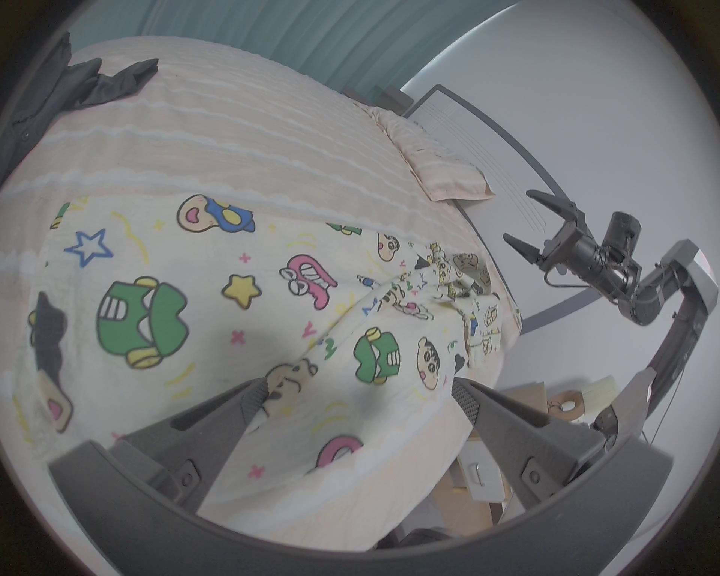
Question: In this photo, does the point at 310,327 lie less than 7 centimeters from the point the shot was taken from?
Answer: no

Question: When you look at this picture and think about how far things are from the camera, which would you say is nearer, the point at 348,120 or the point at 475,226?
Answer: the point at 348,120

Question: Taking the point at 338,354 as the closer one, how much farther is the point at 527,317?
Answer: 52.8 centimeters

